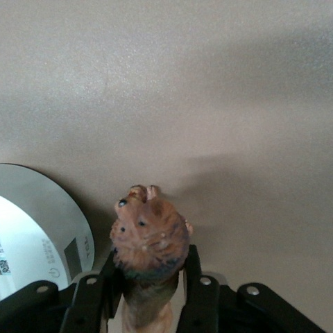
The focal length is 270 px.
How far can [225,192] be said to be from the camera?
164 millimetres

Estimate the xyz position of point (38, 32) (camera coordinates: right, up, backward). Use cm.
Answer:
(-7.4, 7.7, -15.6)

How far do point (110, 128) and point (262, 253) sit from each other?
126mm

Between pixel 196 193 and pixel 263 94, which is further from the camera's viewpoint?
pixel 196 193

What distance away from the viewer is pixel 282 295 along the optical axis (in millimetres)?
180

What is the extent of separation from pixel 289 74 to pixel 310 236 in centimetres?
9.7

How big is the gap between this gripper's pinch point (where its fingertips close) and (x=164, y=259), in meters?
0.062

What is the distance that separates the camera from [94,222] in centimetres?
19.2

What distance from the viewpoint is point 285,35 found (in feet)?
0.431

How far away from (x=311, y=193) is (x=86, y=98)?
14.4cm

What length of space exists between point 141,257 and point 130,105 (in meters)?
0.090

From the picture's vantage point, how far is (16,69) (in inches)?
6.52

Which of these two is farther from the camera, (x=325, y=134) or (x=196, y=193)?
(x=196, y=193)

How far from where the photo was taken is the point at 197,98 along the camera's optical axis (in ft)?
0.491

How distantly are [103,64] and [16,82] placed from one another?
6.0 cm

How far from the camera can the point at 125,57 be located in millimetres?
150

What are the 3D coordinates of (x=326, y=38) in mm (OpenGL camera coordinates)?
(77, 62, -128)

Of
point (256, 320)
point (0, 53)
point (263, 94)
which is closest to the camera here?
point (256, 320)

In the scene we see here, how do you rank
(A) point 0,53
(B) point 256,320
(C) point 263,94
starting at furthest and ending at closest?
(A) point 0,53
(C) point 263,94
(B) point 256,320

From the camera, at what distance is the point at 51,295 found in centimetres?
10.7

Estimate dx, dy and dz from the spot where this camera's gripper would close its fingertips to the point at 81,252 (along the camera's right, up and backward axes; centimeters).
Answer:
(-5.0, 0.5, -1.8)

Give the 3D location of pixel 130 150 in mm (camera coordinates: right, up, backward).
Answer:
(-22, 10, -168)

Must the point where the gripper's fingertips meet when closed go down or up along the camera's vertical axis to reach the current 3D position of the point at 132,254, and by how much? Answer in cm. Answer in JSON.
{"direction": "up", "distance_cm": 2.9}

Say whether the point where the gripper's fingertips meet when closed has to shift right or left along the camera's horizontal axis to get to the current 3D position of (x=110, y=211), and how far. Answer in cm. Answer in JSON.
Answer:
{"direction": "left", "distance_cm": 3.1}

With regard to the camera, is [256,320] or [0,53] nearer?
[256,320]

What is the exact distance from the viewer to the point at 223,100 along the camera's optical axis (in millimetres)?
147
